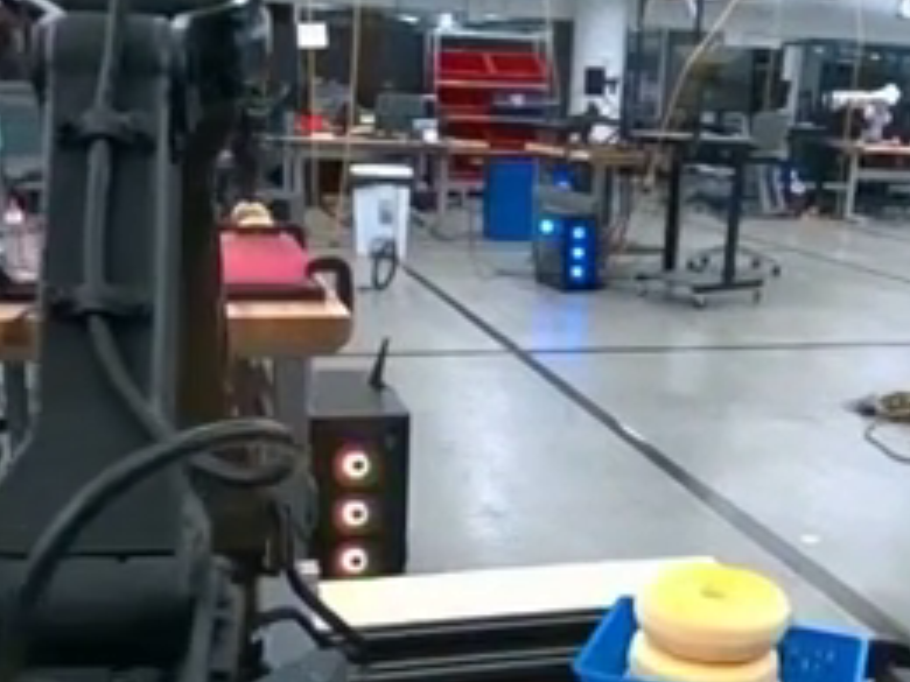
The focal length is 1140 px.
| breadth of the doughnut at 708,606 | 8.2 centimeters. |
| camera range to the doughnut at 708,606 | 62.5 centimeters. |
